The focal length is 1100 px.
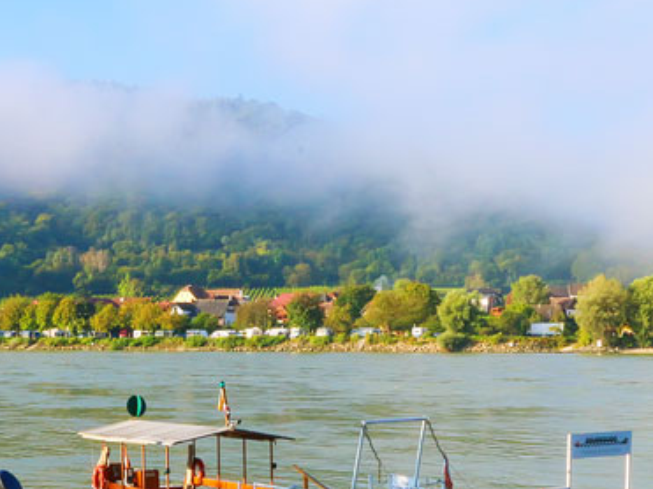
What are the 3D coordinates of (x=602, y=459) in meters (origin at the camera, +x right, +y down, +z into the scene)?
(11.46, 8.98, 46.25)

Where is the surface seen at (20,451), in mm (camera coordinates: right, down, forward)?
(-13094, 8860, 46236)

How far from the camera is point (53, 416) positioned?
6233 cm

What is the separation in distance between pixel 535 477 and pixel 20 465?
19.7 metres

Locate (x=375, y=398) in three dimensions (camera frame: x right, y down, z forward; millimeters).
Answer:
(3476, 10979, 78264)

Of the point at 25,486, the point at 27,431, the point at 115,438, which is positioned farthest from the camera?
the point at 27,431

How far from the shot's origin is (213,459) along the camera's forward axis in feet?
147

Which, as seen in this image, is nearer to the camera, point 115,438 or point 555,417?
point 115,438

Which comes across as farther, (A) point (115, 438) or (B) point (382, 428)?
(B) point (382, 428)

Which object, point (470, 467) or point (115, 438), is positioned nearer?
point (115, 438)

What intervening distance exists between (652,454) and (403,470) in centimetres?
1334

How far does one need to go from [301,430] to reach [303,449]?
27.3ft

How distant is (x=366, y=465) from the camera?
43.1 m

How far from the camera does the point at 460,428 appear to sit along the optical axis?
190ft

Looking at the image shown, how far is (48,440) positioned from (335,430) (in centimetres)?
1428

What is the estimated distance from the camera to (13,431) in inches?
2120

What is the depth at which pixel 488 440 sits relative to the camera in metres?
52.3

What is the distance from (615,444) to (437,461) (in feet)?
88.7

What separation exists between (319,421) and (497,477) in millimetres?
20228

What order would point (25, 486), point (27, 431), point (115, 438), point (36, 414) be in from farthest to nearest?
point (36, 414)
point (27, 431)
point (25, 486)
point (115, 438)

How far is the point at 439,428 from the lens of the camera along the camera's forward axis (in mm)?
58246

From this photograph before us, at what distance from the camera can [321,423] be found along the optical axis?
193 feet

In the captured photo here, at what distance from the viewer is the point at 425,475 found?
139 ft
